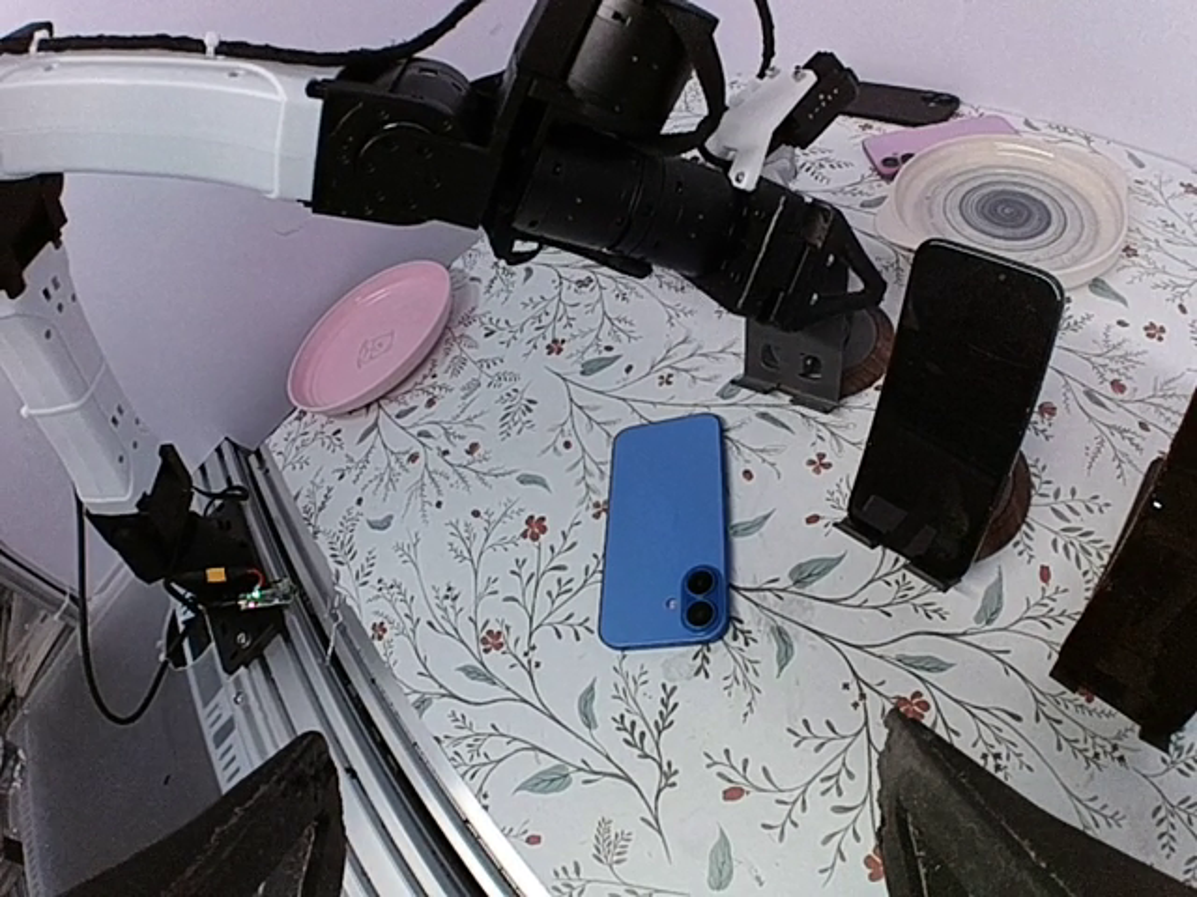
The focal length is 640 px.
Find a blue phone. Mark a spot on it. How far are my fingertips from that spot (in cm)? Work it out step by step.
Where the fingertips would meet: pixel (609, 769), depth: about 9.3 cm
Blue phone: pixel (663, 598), depth: about 32.9 cm
Ahead = object depth - fingertip depth = 32.9 - 9.3 = 23.6 cm
Right of the fingertips: about 3.2 cm
Down from the fingertips: about 2.9 cm
Total distance = sqrt(ahead^2 + right^2 + down^2) = sqrt(23.6^2 + 3.2^2 + 2.9^2) = 24.0 cm
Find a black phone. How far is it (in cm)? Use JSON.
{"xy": [891, 103], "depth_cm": 52.8}
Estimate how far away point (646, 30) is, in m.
0.201
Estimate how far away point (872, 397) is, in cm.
35.8
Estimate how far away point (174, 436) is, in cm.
60.5
